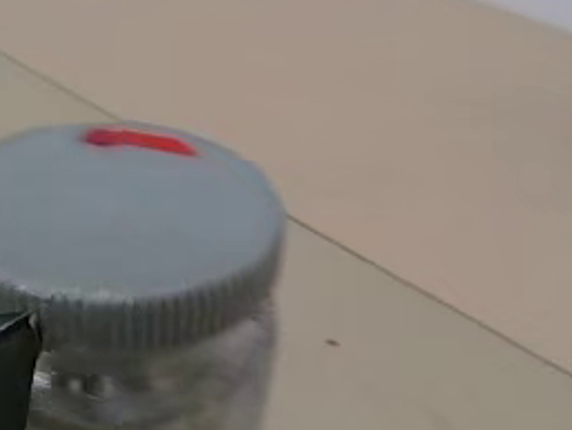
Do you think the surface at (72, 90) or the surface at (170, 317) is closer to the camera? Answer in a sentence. From the camera's viewpoint, the closer of the surface at (72, 90) and the surface at (170, 317) is the surface at (170, 317).
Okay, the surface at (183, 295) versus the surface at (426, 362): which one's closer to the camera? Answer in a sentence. In the depth comparison of the surface at (183, 295) and the surface at (426, 362), the closer one is the surface at (183, 295).
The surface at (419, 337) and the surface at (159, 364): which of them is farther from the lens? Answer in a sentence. Between the surface at (419, 337) and the surface at (159, 364), the greater distance from the camera belongs to the surface at (419, 337).
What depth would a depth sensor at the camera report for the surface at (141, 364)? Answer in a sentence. The surface at (141, 364) lies at roughly 4.5 inches from the camera.
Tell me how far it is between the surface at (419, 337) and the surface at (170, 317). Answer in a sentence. The surface at (419, 337) and the surface at (170, 317) are 10.3 inches apart.
